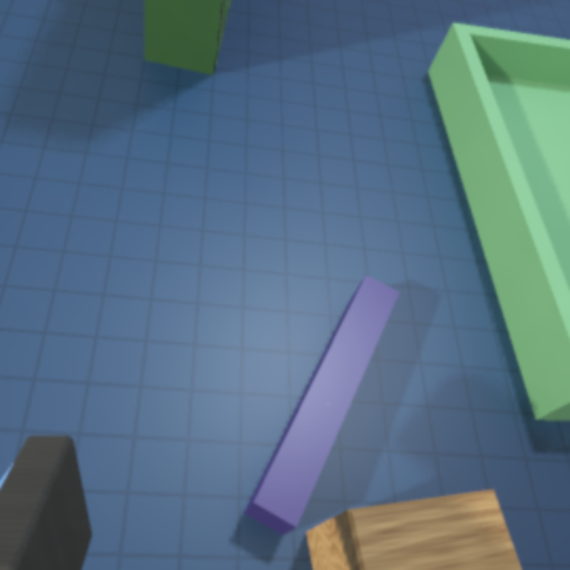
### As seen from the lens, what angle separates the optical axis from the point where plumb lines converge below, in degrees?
35 deg

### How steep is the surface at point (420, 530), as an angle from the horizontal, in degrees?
0 deg

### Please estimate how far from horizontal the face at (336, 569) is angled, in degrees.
90 deg

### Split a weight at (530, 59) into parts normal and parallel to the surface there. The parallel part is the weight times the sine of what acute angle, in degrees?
90 deg

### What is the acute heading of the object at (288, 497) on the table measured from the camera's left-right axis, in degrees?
64 deg

